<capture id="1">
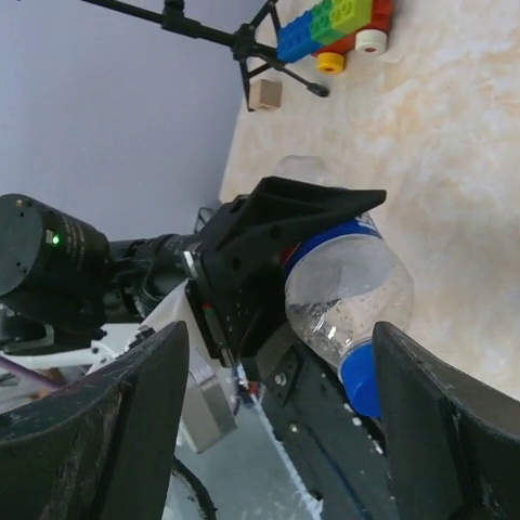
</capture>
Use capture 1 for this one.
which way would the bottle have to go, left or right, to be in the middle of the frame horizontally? left
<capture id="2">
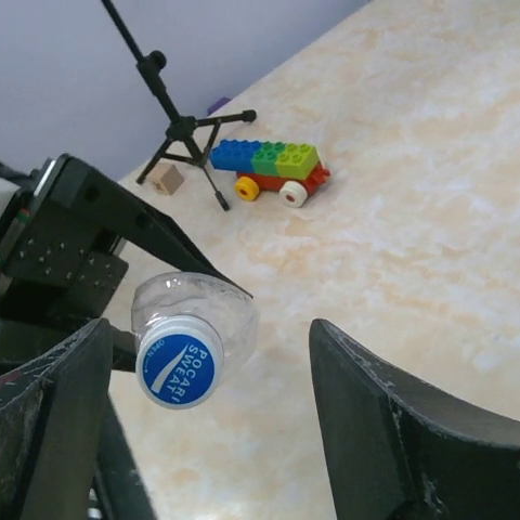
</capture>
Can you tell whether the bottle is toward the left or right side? left
